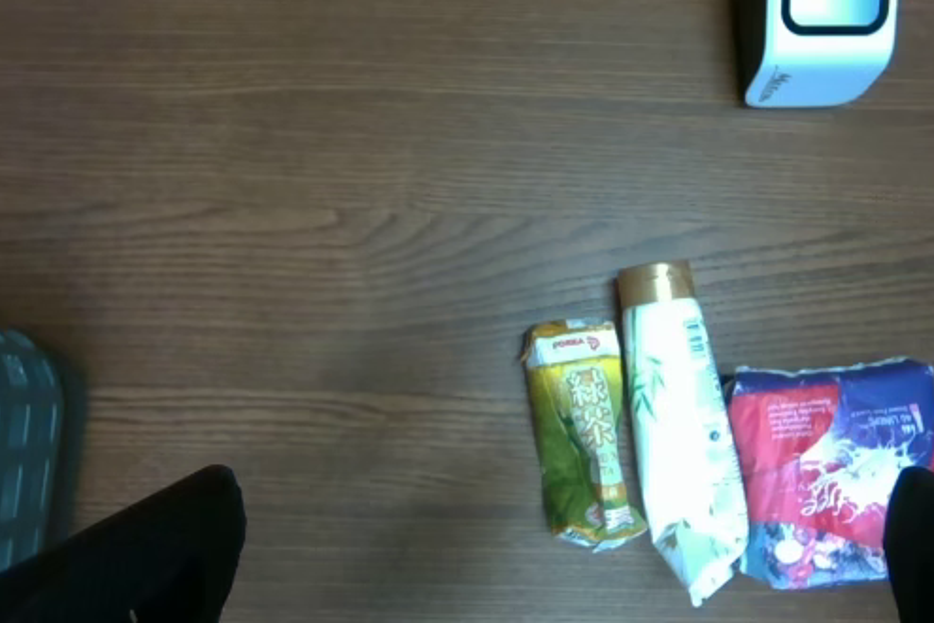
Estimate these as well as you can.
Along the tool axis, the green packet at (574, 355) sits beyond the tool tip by 10 in.
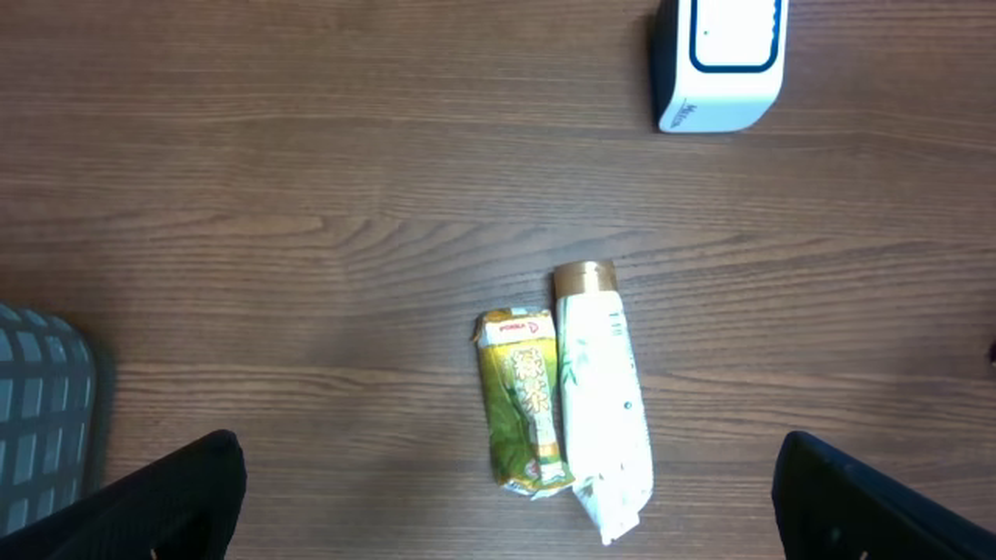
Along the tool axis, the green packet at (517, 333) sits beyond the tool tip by 10 in.
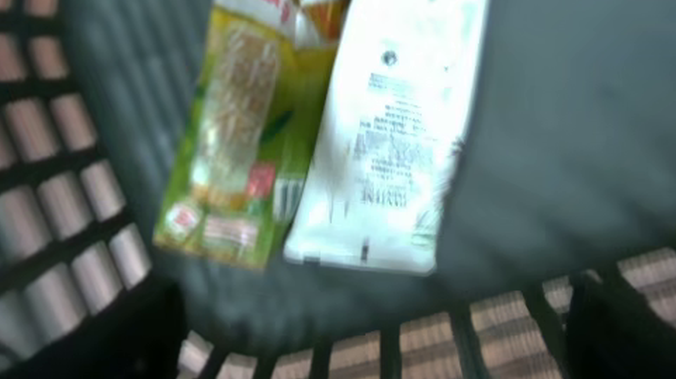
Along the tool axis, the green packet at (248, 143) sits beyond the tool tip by 4 in.
